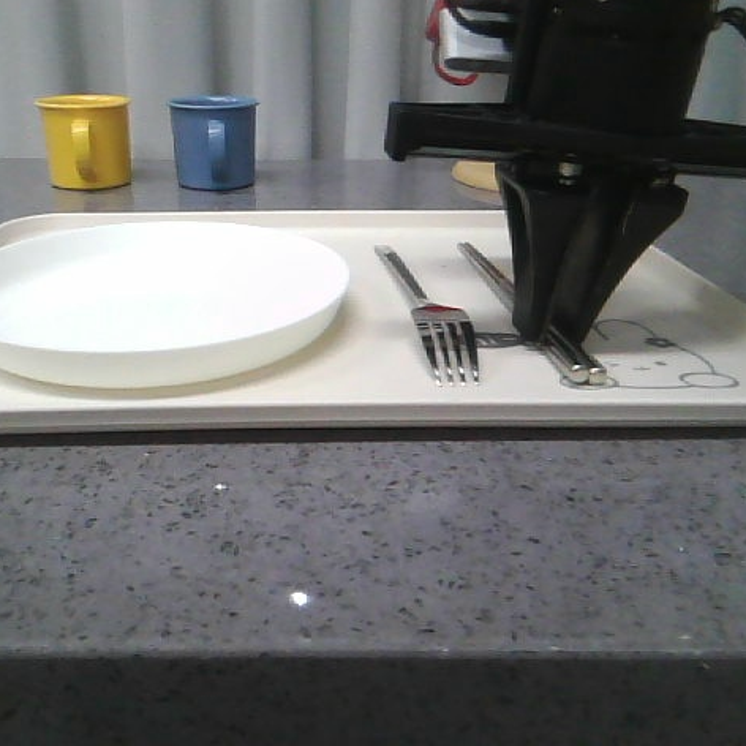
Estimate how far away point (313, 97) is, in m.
0.81
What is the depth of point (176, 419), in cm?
26.1
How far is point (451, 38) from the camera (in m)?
0.35
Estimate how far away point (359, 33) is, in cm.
72.7
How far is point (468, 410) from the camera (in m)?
0.26
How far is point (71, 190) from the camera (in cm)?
63.2
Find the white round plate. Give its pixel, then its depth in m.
(10, 307), 0.376 m
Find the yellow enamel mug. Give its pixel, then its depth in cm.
(86, 135), 60.6 cm
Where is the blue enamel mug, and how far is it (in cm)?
(214, 136), 60.0 cm
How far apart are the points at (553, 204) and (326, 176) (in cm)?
57.1
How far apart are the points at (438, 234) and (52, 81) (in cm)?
45.5
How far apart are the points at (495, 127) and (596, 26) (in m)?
0.05
